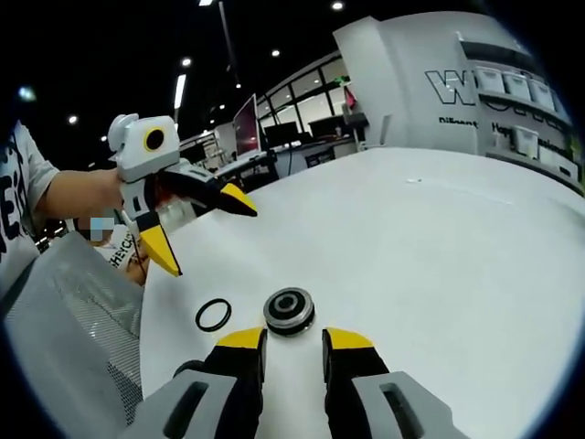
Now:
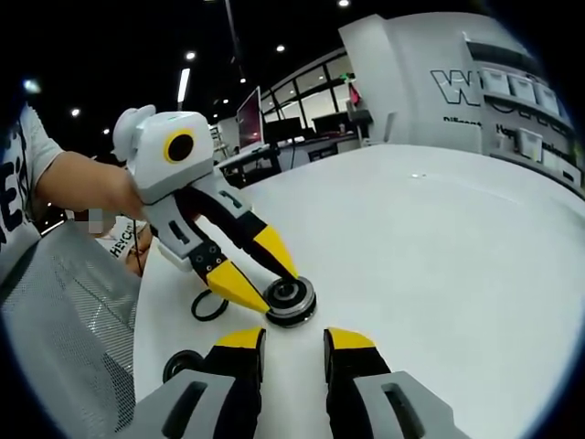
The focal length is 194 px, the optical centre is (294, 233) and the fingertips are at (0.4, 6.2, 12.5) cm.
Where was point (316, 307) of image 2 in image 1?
[315, 317]
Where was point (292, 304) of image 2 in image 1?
[292, 315]
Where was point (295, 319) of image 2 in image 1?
[295, 329]
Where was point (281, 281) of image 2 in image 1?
[281, 293]
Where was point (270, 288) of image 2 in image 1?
[270, 300]
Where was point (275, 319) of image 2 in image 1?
[276, 329]
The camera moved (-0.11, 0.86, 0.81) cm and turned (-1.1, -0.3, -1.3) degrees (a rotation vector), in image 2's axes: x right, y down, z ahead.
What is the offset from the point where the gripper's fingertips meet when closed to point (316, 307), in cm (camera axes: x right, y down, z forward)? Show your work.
In image 1: (315, 317)
Lens distortion: small
Without the rotation = (315, 317) rotated by (1.1, 0.3, 1.3) degrees = (314, 313)
Disparity in y = 313 - 307 = 6 px, too small to triangulate
Estimated depth ~ 14.9 cm
Right of the camera ~ 1.8 cm
Down from the camera ~ 6.0 cm
Offset = (right, down, depth) - fingertips = (1.8, 6.0, 14.9) - (0.4, 6.2, 12.5) = (1.4, -0.2, 2.4) cm
Between the fingers? no
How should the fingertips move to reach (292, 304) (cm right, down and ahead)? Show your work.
In image 1: (292, 315)
Lens distortion: small
Without the rotation = (292, 315) rotated by (1.1, 0.3, 1.3) degrees = (291, 311)
Disparity in y = 311 - 304 = 7 px, too small to triangulate
Estimated depth ~ 13.4 cm
Right of the camera ~ -0.1 cm
Down from the camera ~ 5.1 cm
Offset = (right, down, depth) - fingertips = (-0.1, 5.1, 13.4) - (0.4, 6.2, 12.5) = (-0.5, -1.1, 0.9) cm
Between the fingers? maybe
